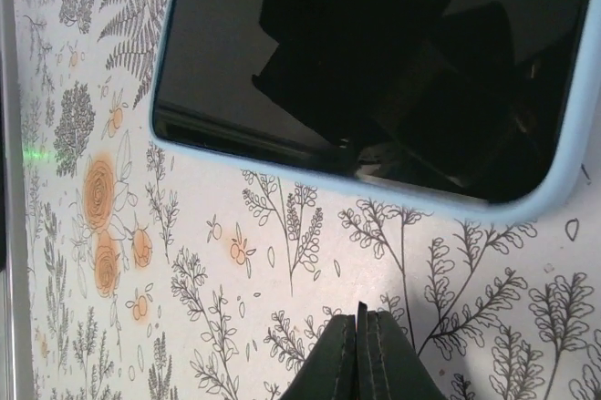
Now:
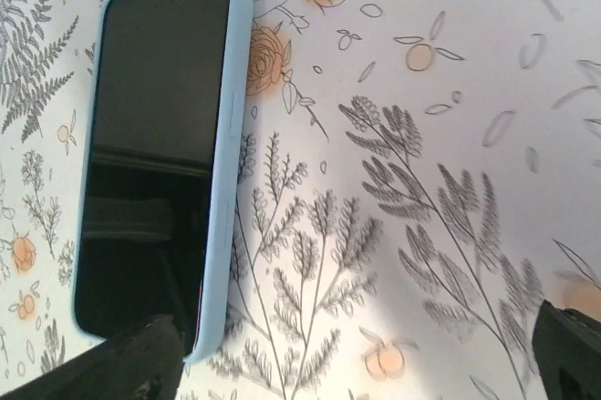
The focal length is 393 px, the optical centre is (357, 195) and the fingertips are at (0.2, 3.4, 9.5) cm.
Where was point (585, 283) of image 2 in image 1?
out of view
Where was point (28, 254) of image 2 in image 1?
[146, 250]
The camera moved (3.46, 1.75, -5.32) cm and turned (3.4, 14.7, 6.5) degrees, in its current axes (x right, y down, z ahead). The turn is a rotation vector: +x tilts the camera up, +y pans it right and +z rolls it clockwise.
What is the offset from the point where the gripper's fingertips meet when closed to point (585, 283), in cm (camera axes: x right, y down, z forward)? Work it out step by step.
Same point in image 1: out of view, so can't triangulate
Depth ≈ 10.8 cm
Right of the camera = (x − centre x) × depth ÷ focal length = (585 − 357) × 10.8 ÷ 393 = 6.3 cm
Down from the camera = (y − centre y) × depth ÷ focal length = (283 − 195) × 10.8 ÷ 393 = 2.4 cm
Offset = (right, down, depth) − fingertips = (6.3, 2.4, 10.8) − (0.2, 3.4, 9.5) = (6.1, -1.0, 1.3) cm
Between the fingers? no
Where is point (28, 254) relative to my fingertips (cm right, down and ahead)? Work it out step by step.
Same point in image 1: (146, 250)
Lens distortion: small
With the camera's turn undone = (146, 250) rotated by (-3.4, -14.7, -6.5) degrees = (-1, 323)
Disparity in y = 323 − 254 = 69 px
Pixels from centre = 323 − 195 = 128 px
Depth = (focal length × move down − pixels from centre × move ahead) ÷ disparity = (393 × 1.75 − 128 × (-5.32)) ÷ 69 = (687.75 − (-680.96)) ÷ 69 = 1368.71 ÷ 69 = 19.8 cm
Right of the camera ≈ -16.8 cm
Down from the camera ≈ 3.0 cm
Offset = (right, down, depth) − fingertips = (-16.8, 3.0, 19.8) − (0.2, 3.4, 9.5) = (-17.0, -0.4, 10.3) cm
Between the fingers? no
